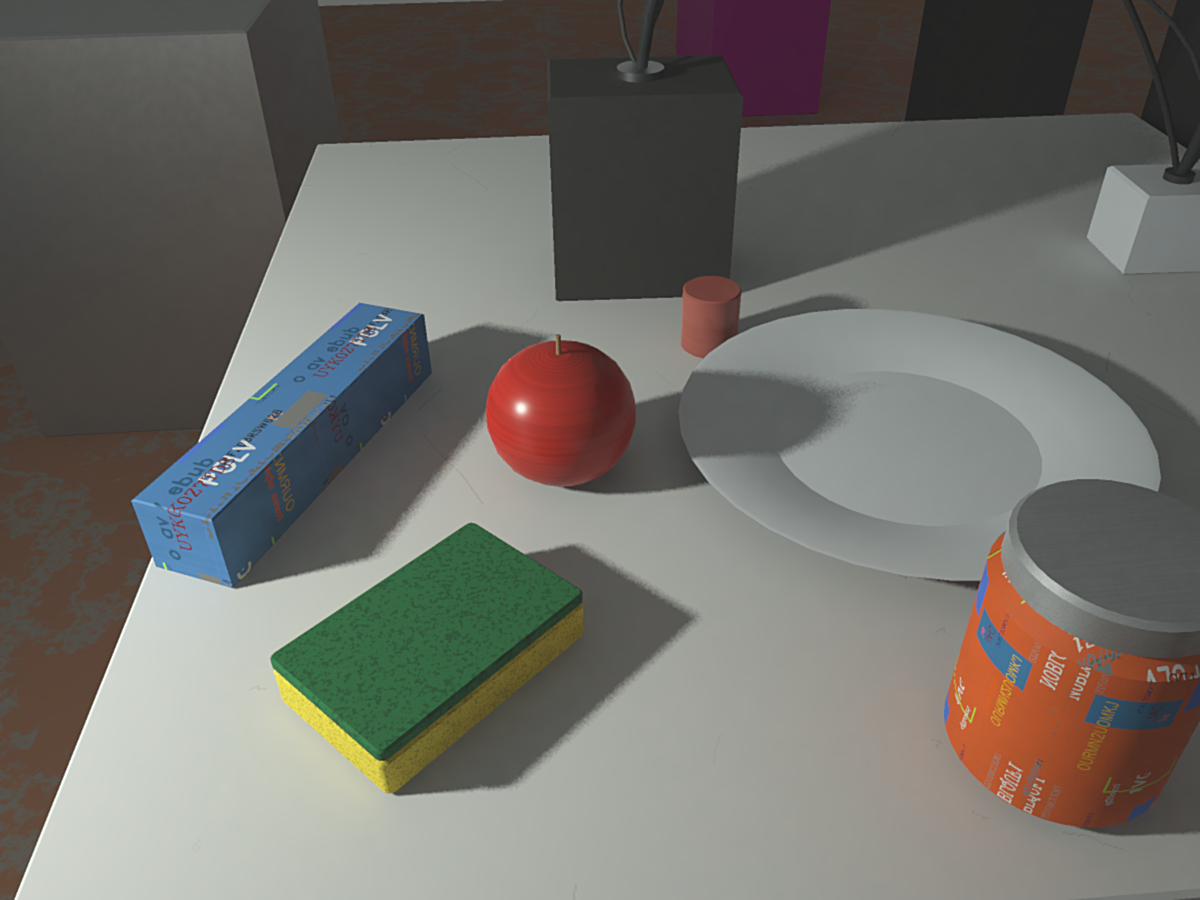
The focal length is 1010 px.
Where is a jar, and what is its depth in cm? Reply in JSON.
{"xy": [1082, 653], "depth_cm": 30.8}
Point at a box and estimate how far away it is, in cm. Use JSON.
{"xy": [283, 446], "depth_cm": 47.1}
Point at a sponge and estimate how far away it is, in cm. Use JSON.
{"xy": [428, 653], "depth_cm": 38.7}
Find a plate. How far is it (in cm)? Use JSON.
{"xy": [900, 434], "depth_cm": 53.6}
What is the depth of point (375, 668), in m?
0.38
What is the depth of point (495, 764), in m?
0.38
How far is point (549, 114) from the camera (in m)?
0.59
